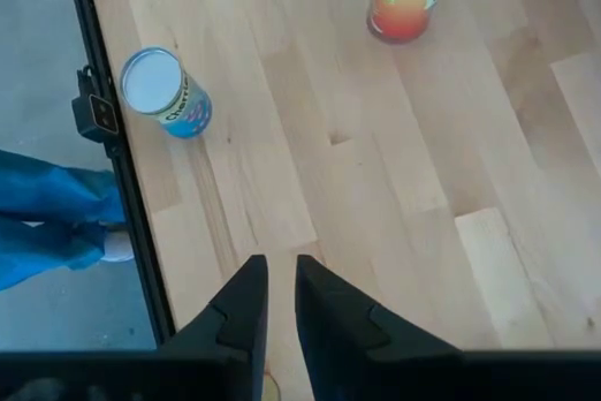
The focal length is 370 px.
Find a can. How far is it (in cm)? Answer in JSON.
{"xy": [164, 95], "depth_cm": 36.3}
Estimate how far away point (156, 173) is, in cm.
46.4
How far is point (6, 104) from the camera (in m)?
1.552
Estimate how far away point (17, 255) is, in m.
0.945
